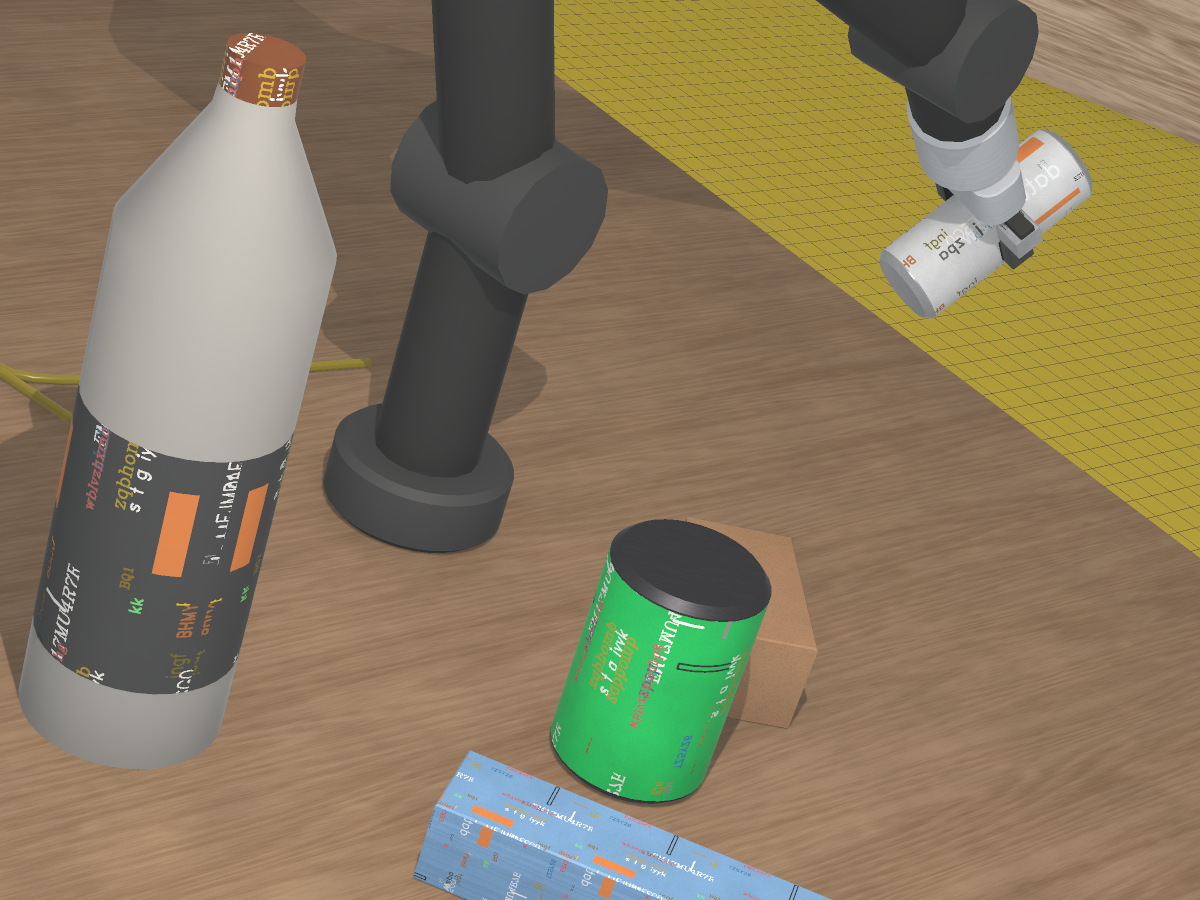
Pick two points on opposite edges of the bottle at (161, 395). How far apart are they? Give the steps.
Real span ≈ 8.6 cm
Opposite edges: (80, 379), (296, 422)
Apparent span = √((296 − 80)² + (422 − 379)²) = 220 px
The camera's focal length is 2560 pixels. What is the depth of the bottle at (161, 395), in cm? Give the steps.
Depth = focal length × real span ÷ apparent span = 2560 × 8.6 ÷ 220 = 100.1 cm
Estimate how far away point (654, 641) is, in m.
1.10
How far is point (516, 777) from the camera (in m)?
1.07
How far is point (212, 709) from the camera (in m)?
1.08
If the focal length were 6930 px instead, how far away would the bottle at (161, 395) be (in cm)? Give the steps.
Depth = focal length × real span ÷ apparent span = 6930 × 8.6 ÷ 220 = 270.9 cm
